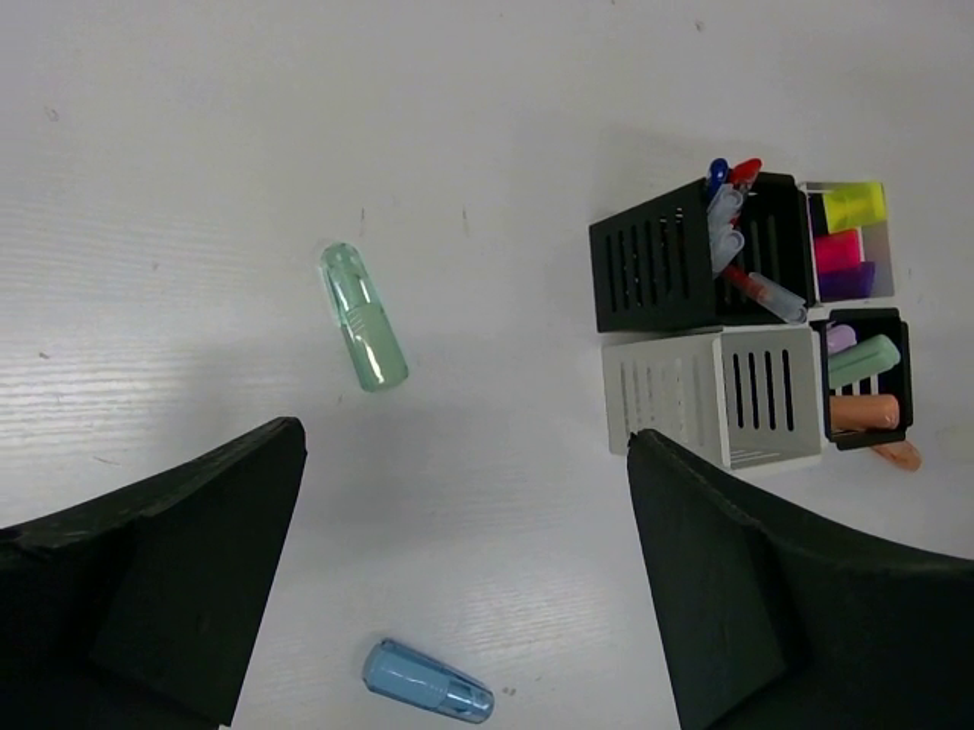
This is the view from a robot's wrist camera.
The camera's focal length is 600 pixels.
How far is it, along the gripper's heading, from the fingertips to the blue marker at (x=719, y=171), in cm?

18.9

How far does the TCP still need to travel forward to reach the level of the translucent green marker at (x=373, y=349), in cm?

13.8

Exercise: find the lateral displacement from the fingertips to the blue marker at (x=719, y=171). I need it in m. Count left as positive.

-0.122

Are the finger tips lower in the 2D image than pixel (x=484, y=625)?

no

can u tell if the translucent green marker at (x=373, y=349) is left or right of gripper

left

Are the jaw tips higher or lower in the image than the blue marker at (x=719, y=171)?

lower

